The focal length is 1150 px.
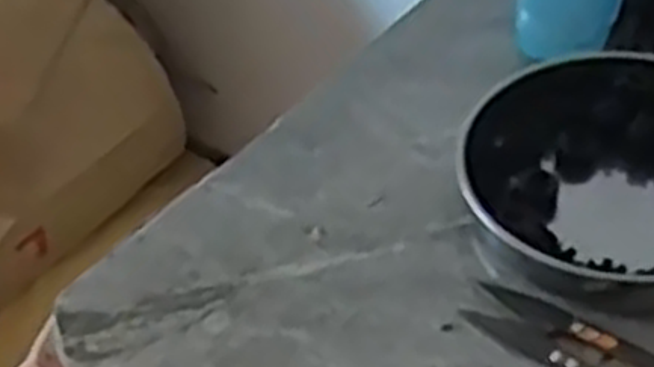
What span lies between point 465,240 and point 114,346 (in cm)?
15.4

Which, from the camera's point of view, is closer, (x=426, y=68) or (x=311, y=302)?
(x=311, y=302)

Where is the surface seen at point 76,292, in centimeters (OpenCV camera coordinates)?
(-10.5, 4.6, 49.7)

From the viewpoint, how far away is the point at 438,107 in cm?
56.0

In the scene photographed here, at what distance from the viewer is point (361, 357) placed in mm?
451

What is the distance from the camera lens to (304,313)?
469 millimetres

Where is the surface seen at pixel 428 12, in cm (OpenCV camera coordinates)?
(5.5, -9.3, 62.3)

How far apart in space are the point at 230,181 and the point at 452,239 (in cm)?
11.0

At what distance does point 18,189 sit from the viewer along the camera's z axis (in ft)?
4.133

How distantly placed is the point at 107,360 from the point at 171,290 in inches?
1.59

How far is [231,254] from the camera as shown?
19.48 inches

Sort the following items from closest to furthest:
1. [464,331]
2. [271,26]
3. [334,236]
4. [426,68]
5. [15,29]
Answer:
[464,331]
[334,236]
[426,68]
[15,29]
[271,26]

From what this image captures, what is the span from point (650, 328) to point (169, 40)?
1.228 metres

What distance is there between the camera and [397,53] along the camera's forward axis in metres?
0.590

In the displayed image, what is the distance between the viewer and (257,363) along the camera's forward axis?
453mm

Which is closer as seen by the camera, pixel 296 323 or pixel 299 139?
pixel 296 323

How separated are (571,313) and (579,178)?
9.0 centimetres

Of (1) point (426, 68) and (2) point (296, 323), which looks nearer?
(2) point (296, 323)

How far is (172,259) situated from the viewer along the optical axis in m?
0.495

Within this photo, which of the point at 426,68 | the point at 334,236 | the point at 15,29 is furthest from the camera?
the point at 15,29

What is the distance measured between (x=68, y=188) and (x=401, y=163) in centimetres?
87.1

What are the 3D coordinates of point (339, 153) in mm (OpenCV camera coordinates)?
(6, -14, 541)

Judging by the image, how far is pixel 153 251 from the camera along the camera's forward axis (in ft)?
1.681
